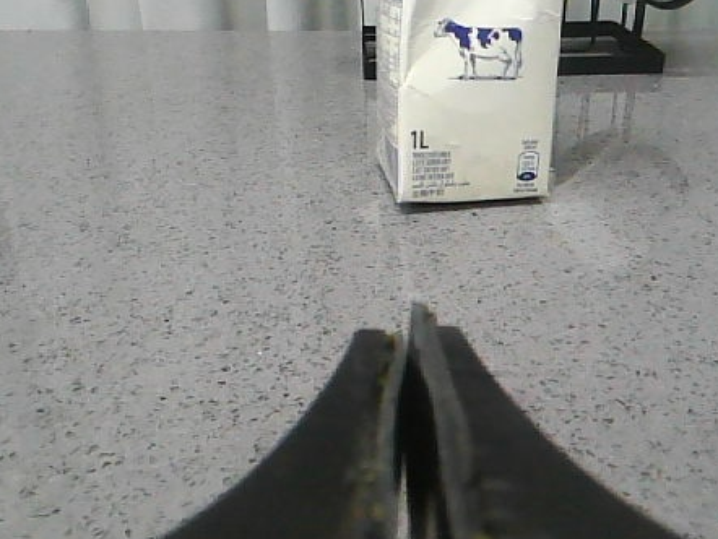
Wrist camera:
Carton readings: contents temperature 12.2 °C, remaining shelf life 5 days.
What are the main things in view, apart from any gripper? A carton, a black rack, a speckled countertop
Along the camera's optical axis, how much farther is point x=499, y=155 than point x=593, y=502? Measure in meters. Measured from the camera, point x=499, y=155 sits behind point x=593, y=502 by 0.282 m.
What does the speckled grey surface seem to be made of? Polished stone, such as granite
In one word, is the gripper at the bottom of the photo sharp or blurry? Blurry
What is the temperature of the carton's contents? The carton's contents are at 12.2 °C.
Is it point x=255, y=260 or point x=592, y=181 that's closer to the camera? For point x=255, y=260 versus point x=592, y=181, closer to the camera is point x=255, y=260.
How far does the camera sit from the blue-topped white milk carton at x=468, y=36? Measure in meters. The blue-topped white milk carton at x=468, y=36 has a depth from the camera of 0.329 m.
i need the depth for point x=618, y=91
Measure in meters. The range from the camera to point x=618, y=91 is 0.534 m.
